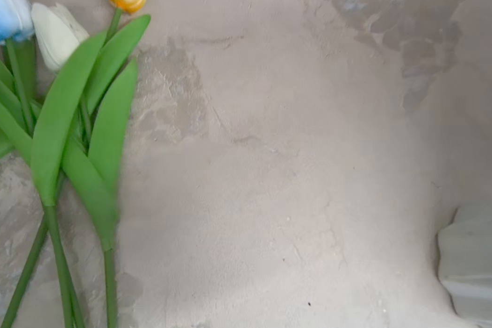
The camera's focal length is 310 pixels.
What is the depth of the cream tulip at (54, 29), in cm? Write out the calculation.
Physical size ~ 2.8 cm
Edge pixels: (38, 44), (71, 14)
Size in the image = sqrt((71 - 38)**2 + (44 - 14)**2) = 45 px
Depth = focal length * physical size / size in the image = 310 * 2.8 / 45 = 19.3 cm
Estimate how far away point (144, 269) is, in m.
0.20
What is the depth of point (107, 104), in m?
0.21
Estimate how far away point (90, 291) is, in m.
0.20
